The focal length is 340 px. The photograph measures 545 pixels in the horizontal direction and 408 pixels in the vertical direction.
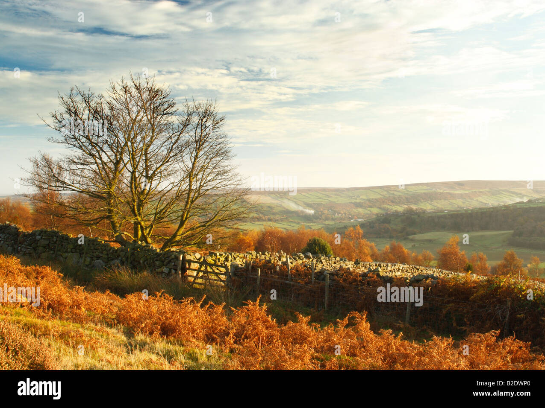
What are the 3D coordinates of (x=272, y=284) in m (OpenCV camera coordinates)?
(0.00, 2.88, 12.19)

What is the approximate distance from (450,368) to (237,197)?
15.8m

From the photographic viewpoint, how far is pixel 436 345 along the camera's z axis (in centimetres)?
589

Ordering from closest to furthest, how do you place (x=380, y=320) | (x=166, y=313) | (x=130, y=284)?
(x=166, y=313) < (x=380, y=320) < (x=130, y=284)

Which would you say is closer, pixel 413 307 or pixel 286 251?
pixel 413 307

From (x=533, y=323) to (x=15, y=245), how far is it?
894 inches

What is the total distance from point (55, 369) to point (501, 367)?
226 inches

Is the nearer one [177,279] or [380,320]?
[380,320]

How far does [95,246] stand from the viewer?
1622 centimetres

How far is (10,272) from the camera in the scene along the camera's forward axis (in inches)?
407

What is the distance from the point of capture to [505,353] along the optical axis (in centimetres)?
532

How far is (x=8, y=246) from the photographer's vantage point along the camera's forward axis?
1867 centimetres

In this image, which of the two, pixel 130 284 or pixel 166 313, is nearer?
pixel 166 313

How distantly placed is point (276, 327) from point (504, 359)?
147 inches

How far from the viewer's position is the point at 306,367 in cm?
458

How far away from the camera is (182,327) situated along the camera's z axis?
6389mm

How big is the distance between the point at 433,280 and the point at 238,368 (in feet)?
24.4

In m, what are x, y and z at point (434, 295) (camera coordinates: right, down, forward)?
(4.56, 2.58, 9.55)

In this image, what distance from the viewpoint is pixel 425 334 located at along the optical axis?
8881 millimetres

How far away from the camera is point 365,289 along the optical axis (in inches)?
412

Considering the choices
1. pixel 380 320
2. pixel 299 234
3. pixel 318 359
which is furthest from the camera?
pixel 299 234

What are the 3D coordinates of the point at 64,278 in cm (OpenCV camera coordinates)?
(-787, 285, 1295)

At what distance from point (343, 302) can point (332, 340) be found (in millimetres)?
5243
